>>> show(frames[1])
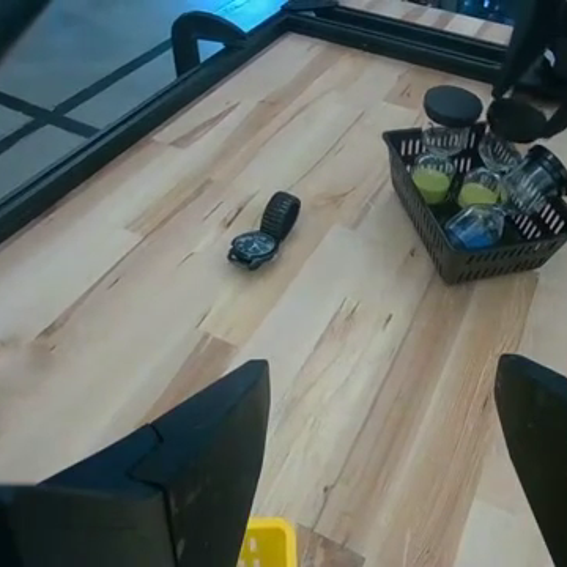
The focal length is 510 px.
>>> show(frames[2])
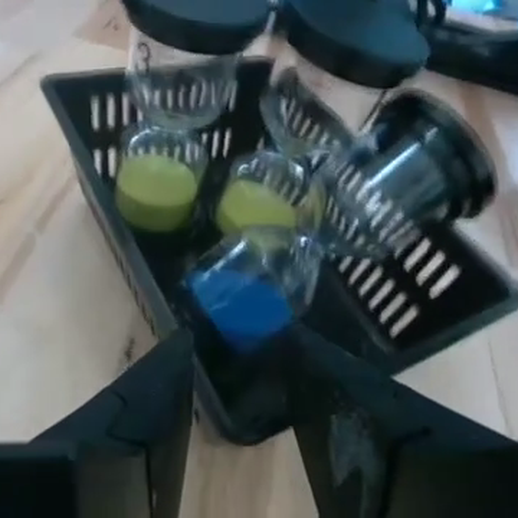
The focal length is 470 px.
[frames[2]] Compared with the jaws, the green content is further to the left in the image.
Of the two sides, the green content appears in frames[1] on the right.
